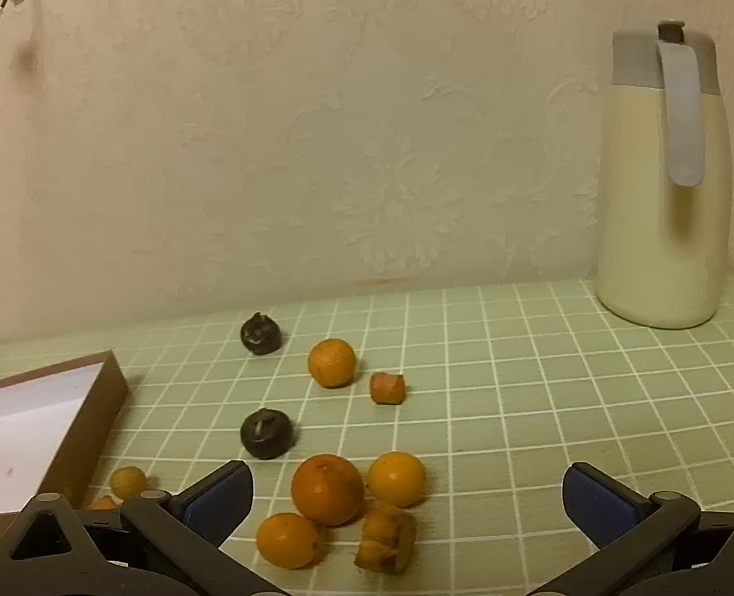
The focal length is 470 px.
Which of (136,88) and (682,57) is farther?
(136,88)

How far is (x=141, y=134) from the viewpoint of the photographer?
49.9cm

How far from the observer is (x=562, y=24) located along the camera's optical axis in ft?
1.310

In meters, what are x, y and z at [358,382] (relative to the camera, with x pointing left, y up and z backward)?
(0.007, -0.069, -0.387)

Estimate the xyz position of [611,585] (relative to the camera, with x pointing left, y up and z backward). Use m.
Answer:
(-0.035, -0.041, -0.054)

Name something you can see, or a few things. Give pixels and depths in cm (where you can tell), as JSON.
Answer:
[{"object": "big orange", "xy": [327, 489], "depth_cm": 24.9}, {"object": "small orange chunk", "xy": [388, 387], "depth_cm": 34.6}, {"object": "cream thermos jug", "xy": [663, 177]}]

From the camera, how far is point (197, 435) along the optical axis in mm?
358

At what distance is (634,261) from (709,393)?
13.5 cm

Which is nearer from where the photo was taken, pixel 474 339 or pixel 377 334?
pixel 474 339

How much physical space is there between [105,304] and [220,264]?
201 millimetres

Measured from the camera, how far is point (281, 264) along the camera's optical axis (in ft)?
1.814

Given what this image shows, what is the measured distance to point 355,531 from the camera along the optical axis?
25.3 centimetres

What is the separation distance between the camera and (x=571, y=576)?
0.057m

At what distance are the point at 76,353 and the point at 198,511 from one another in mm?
545

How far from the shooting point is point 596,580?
55mm

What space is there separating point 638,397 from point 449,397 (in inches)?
5.73

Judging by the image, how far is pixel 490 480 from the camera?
0.270 m

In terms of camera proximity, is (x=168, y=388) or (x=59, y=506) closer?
(x=59, y=506)
